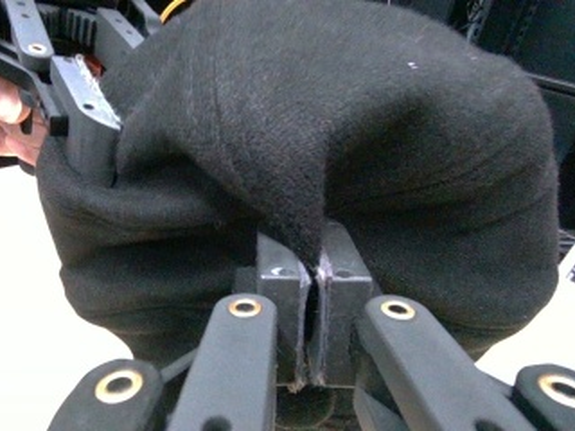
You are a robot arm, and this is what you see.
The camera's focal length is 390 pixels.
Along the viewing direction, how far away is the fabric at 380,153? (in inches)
3.4 in
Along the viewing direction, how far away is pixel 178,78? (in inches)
4.1 in
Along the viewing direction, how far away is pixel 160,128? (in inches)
3.5 in
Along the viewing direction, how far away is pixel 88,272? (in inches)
4.4 in
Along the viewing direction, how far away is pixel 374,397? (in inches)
2.9 in
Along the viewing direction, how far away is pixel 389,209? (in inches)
3.7 in
